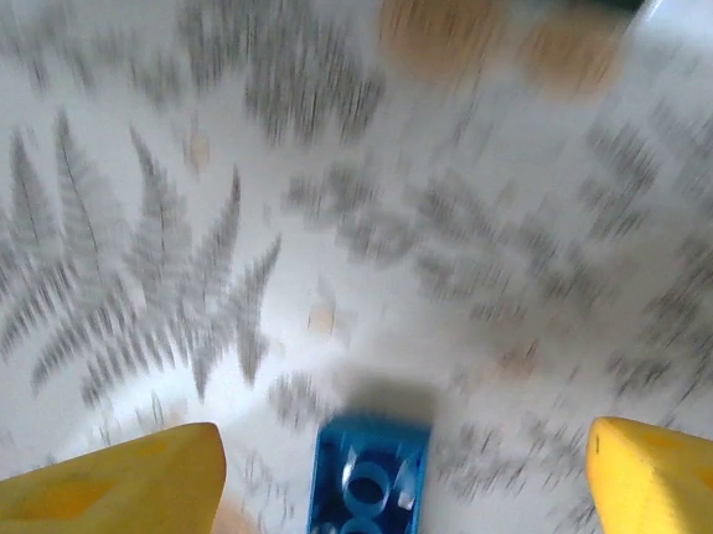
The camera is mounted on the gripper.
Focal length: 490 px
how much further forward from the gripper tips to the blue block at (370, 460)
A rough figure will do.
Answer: 3 cm or so.
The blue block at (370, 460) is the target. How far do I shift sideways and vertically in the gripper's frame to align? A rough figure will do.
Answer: Move the gripper 1 cm left and 4 cm down.
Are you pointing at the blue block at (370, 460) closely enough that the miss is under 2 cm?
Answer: No
